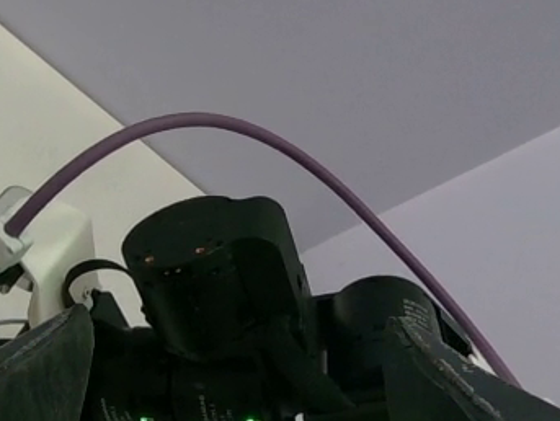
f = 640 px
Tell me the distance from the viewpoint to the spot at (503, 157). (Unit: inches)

roughly 43.5 in

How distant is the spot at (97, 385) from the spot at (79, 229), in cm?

roughly 8.0 cm

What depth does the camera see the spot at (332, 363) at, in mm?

roughly 292 mm

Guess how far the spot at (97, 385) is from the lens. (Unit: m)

roughly 0.316 m

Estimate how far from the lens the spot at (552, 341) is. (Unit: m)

roughly 0.924 m

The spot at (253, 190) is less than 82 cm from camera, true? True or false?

false

